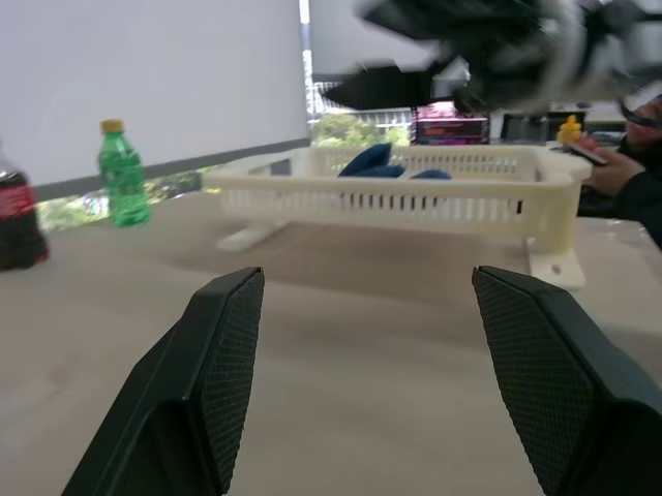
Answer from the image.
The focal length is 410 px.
Input: Does the camera see the point at (624, 76) from a shorter distance than the point at (74, 191)? Yes or no?
Output: yes
Input: As seen in the photo, which lies farther from the camera: the point at (641, 47) or the point at (237, 261)?
Output: point at (237, 261)
Input: Estimate depth: the point at (581, 75). [mm]
Output: 226
Input: Report the point-to-point distance between the point at (624, 76) and the point at (74, 191). [mm]
Output: 871
